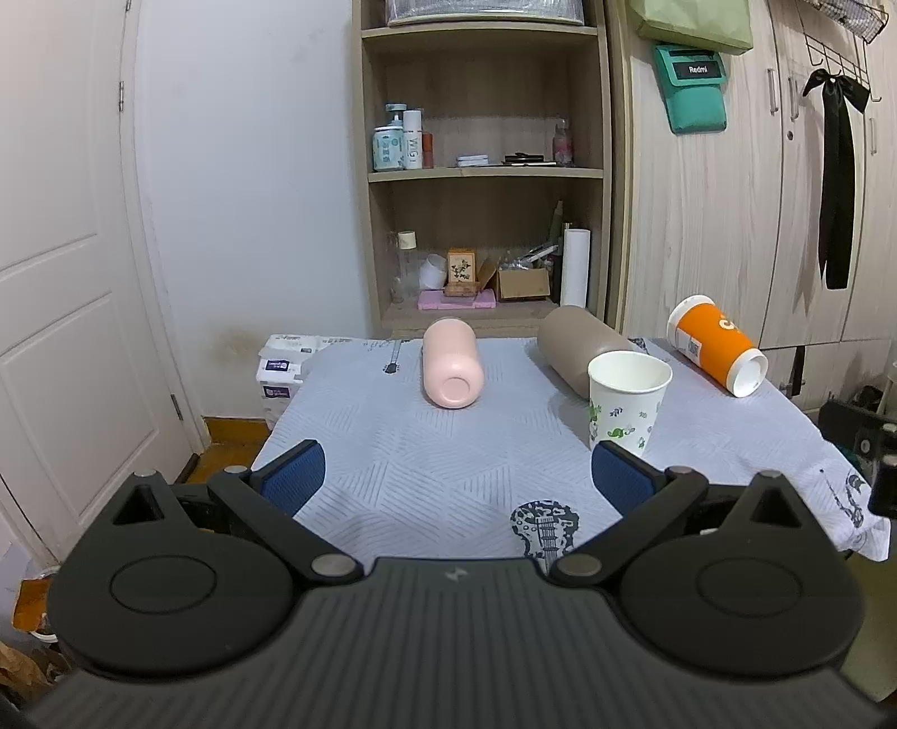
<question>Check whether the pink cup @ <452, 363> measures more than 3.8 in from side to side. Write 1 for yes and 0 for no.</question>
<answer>0</answer>
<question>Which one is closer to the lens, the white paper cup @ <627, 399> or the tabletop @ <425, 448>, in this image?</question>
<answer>the white paper cup</answer>
